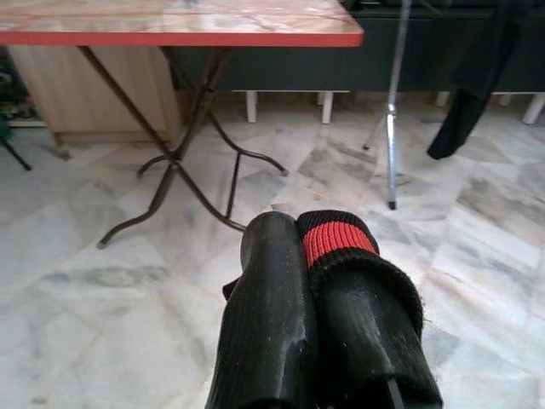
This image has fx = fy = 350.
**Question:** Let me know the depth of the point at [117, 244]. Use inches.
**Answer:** Somewhere near 43.8 inches.

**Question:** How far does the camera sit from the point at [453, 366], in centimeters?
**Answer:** 82.7 centimeters, roughly.

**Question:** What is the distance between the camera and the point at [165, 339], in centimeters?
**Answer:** Looks like 86.9 centimeters.

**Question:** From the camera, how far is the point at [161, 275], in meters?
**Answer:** Roughly 1.020 meters.

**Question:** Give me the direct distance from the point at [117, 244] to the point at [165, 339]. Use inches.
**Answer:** Roughly 15.6 inches in a straight line.

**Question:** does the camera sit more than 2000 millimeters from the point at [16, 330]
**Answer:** No

